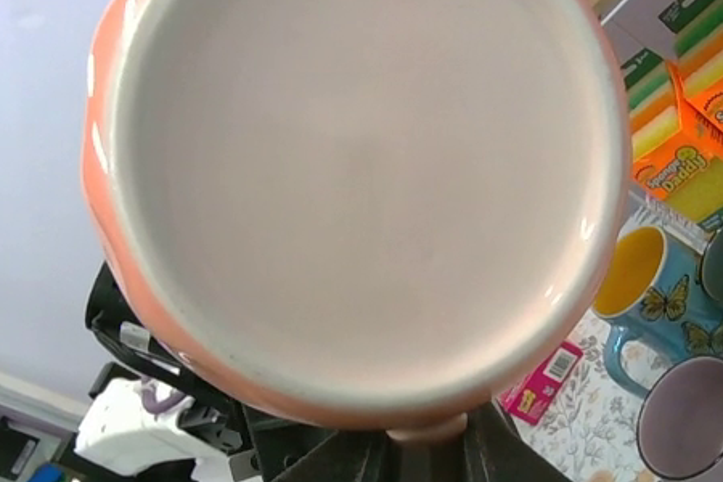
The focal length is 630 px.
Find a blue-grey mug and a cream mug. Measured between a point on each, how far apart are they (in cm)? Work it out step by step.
Blue-grey mug: at (653, 302), depth ~ 47.4 cm
Cream mug: at (357, 135), depth ~ 8.4 cm
Gap in the image plane ~ 17.5 cm
Depth gap = 47.4 - 8.4 = 39.0 cm
Distance = sqrt(gap in the image plane**2 + depth gap**2) = sqrt(17.5**2 + 39.0**2) = 42.7 cm
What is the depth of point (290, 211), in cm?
8.4
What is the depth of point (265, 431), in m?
0.213
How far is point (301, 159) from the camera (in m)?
0.084
